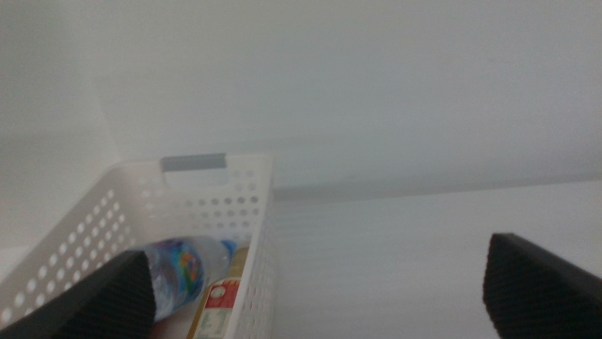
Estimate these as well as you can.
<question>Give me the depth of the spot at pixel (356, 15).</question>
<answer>Looks like 535 millimeters.</answer>
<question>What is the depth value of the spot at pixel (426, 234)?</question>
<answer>I'd estimate 537 millimeters.</answer>
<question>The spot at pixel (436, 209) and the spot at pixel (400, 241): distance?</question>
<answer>About 86 millimeters, straight-line.</answer>
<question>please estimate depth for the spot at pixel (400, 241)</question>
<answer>532 millimeters, roughly.</answer>
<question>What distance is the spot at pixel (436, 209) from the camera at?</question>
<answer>About 582 millimeters from the camera.</answer>
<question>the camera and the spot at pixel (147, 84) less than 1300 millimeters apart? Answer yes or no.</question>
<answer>Yes.</answer>
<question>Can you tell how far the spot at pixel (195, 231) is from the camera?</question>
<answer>511 millimeters.</answer>
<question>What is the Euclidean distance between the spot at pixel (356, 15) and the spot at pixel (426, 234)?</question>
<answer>The distance is about 290 millimeters.</answer>
